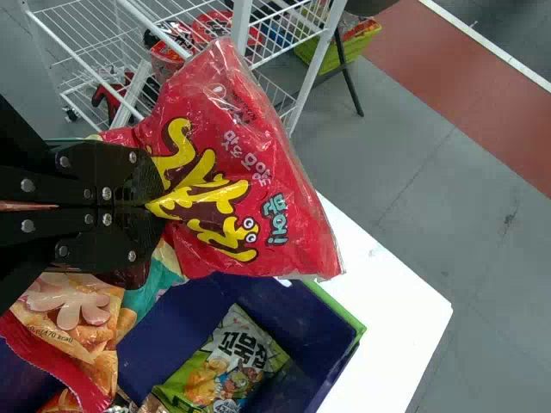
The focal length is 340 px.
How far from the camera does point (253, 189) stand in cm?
19.3

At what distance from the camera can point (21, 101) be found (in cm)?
152.2

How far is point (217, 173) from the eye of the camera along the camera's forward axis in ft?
0.660

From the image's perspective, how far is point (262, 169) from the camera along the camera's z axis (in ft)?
0.640

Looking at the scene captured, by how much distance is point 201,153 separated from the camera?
0.661 feet

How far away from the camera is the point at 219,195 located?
0.612 feet

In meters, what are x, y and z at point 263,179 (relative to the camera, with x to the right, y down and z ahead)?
(-0.009, -0.014, 0.195)

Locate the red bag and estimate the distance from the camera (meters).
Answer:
[250,172], 0.196 meters

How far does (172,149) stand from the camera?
20.5 cm

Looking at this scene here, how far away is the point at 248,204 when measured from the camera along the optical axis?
7.57 inches

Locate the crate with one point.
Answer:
(297, 379)
